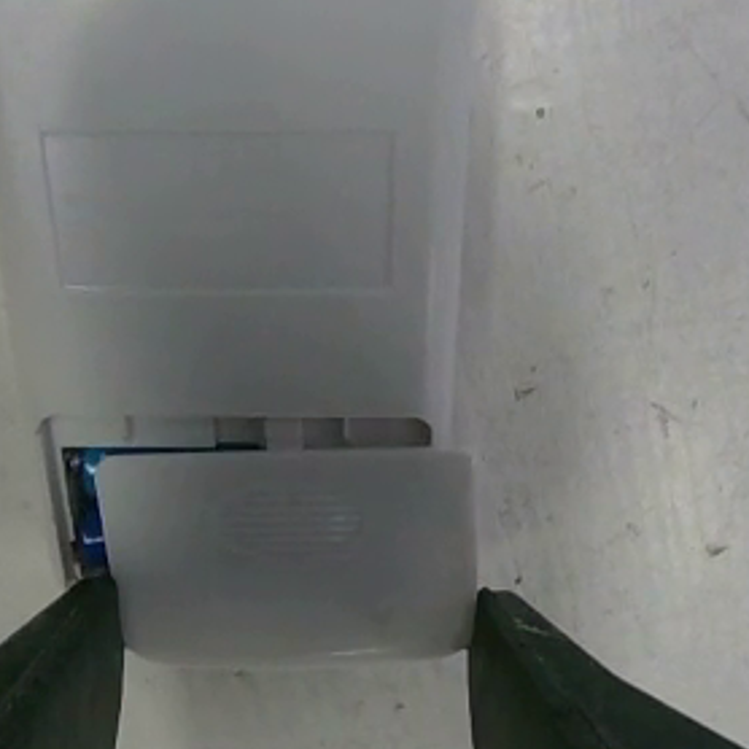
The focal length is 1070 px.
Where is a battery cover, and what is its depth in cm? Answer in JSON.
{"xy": [295, 542], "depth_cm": 13.8}
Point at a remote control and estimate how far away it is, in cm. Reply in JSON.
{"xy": [227, 52], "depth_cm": 10.9}
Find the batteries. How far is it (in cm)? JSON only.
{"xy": [84, 510], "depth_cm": 14.0}
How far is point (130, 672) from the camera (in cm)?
17.2
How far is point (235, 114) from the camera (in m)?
0.112
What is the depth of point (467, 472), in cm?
13.8
